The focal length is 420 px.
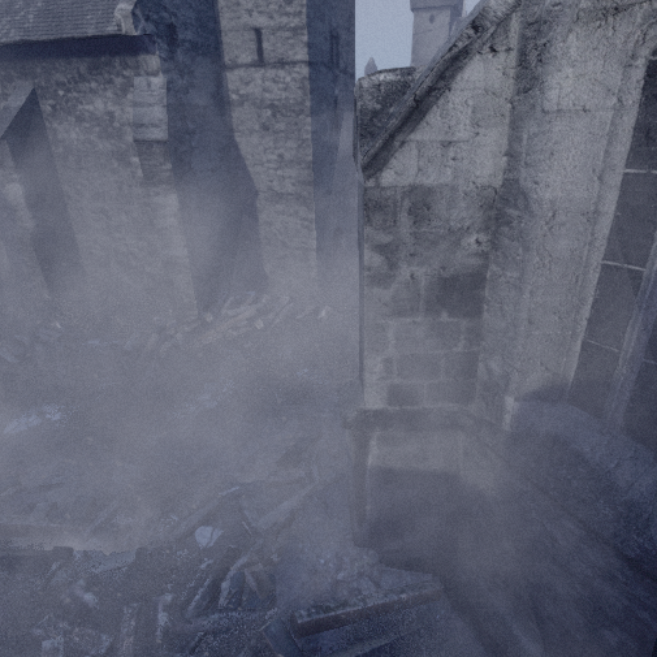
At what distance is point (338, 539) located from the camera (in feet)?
16.9

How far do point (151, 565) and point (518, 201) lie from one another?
18.9 ft

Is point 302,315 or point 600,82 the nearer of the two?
point 600,82

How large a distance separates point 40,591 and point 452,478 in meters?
4.82

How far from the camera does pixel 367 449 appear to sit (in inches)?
172

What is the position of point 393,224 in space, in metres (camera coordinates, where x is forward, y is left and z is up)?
(3.41, -0.55, 0.87)

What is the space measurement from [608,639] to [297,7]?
1272 cm

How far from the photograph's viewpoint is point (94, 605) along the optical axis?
15.9ft

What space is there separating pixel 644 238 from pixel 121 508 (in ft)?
22.6

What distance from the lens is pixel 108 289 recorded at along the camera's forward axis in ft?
44.5

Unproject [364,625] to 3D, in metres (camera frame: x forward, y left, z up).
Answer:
(4.37, -0.40, -3.07)

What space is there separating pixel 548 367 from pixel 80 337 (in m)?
11.4

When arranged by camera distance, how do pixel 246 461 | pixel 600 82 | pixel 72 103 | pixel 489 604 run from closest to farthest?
pixel 600 82, pixel 489 604, pixel 246 461, pixel 72 103

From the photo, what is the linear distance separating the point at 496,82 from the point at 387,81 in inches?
31.9

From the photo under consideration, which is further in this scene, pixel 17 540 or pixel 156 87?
pixel 156 87

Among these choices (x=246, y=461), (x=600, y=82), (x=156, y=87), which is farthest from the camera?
(x=156, y=87)

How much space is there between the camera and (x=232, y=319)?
35.5 feet

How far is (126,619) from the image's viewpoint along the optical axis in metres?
4.64

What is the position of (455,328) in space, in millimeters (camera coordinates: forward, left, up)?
(3849, -1218, 4)

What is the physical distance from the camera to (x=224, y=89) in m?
11.6

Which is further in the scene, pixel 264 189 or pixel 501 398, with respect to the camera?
pixel 264 189

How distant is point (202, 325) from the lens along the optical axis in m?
11.1

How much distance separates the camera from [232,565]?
5265 mm
